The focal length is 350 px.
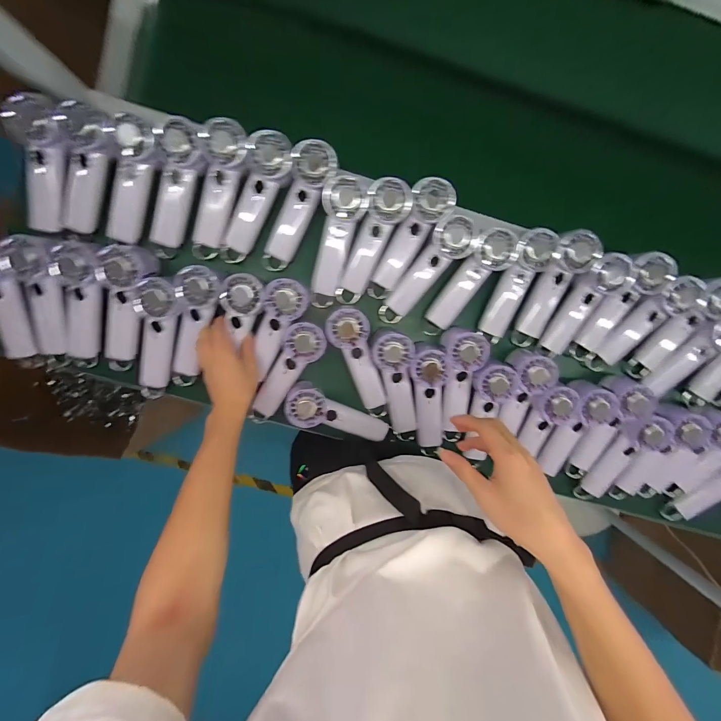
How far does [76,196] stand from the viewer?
0.526 metres

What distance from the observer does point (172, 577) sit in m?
0.345

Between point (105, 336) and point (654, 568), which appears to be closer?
point (105, 336)

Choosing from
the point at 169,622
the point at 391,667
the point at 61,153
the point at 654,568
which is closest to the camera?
the point at 391,667

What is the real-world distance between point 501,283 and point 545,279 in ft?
0.233

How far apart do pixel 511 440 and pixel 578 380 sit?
353 mm

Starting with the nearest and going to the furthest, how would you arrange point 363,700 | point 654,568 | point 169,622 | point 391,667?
point 363,700
point 391,667
point 169,622
point 654,568

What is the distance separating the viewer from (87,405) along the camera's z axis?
1.106 metres

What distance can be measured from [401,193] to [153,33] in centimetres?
52.4

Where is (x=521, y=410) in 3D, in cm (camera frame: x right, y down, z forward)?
(27.5, 8.6, 59.5)

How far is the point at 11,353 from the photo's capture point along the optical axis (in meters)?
0.560

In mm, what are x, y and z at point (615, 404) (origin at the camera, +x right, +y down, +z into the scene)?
(421, 72, 574)

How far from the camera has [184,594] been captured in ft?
1.112

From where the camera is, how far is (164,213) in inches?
21.06

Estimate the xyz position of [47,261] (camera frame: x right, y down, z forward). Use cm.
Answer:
(-45.3, -14.3, 50.2)

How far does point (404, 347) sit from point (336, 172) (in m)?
0.276

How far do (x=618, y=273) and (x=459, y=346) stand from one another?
0.880 feet

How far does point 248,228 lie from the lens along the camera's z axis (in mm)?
543

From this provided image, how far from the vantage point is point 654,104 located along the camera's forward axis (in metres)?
0.931

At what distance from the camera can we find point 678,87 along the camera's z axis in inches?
34.34

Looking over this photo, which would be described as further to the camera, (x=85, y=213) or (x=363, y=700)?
(x=85, y=213)

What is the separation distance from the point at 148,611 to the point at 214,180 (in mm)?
541

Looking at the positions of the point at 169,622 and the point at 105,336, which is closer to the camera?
the point at 169,622
